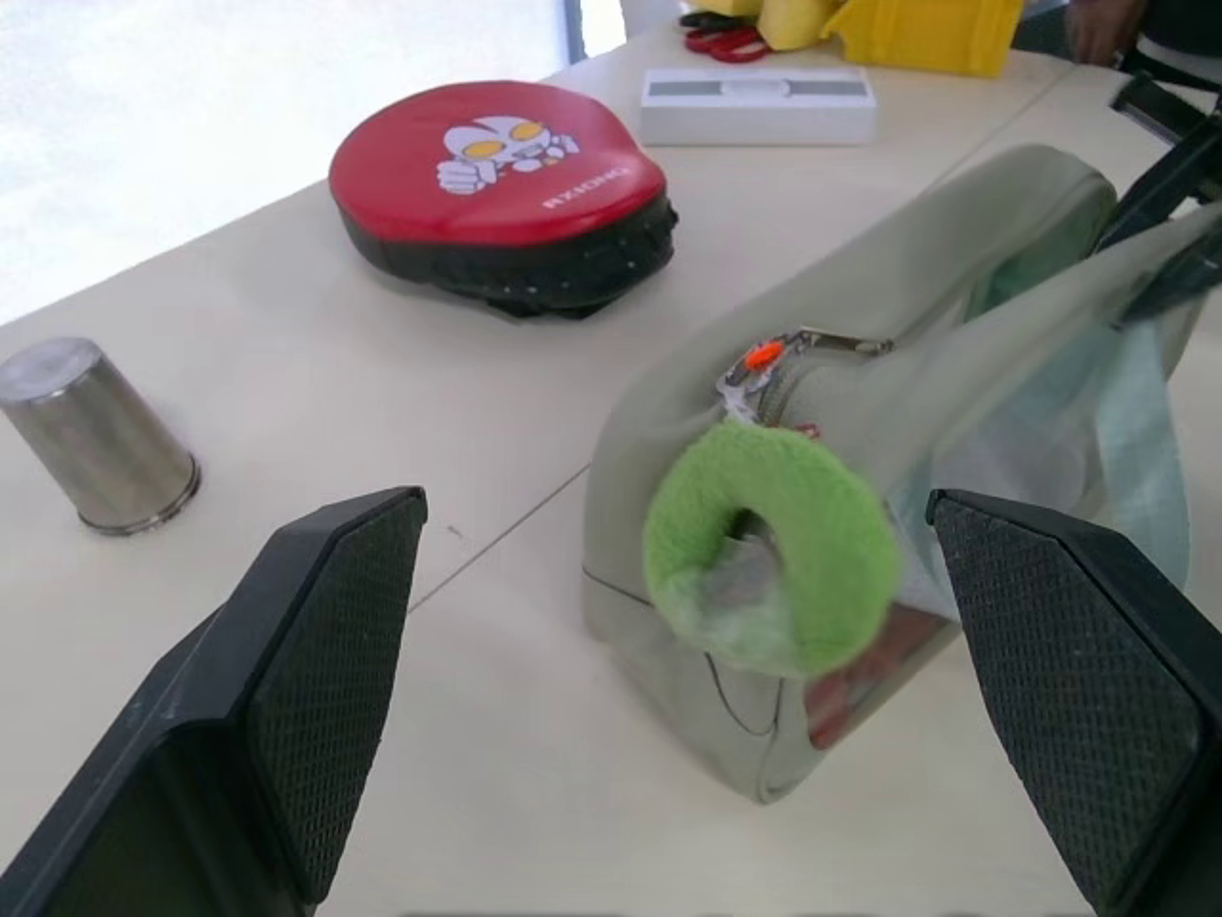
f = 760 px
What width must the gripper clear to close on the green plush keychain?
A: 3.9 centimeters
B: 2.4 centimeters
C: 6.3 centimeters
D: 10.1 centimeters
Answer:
C
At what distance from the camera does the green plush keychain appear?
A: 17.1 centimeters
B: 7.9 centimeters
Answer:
A
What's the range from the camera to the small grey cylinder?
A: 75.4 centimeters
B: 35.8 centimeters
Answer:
B
